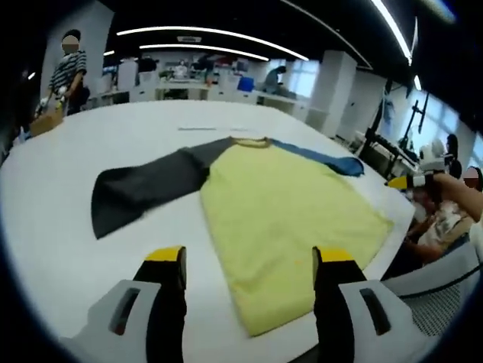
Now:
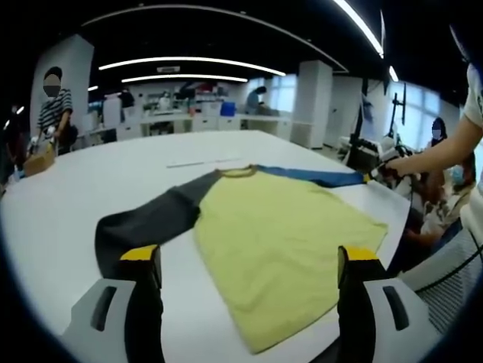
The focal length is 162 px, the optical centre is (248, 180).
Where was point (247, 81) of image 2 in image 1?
[268, 60]
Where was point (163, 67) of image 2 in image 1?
[184, 37]
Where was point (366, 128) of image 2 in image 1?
[383, 125]
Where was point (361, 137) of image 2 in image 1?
[378, 132]
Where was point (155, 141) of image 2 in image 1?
[168, 105]
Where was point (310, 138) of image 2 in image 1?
[324, 127]
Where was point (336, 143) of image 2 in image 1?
[350, 136]
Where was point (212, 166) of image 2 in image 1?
[225, 133]
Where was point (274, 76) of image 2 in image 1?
[296, 59]
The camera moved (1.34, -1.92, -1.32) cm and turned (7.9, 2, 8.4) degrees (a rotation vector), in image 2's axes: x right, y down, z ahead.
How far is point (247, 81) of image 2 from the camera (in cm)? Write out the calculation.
Same point in image 1: (268, 60)
Lens distortion: too large to triangulate
Depth ≈ 533.5 cm
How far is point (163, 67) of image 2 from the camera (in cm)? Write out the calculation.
Same point in image 1: (184, 37)
Lens distortion: too large to triangulate
Depth ≈ 377.2 cm
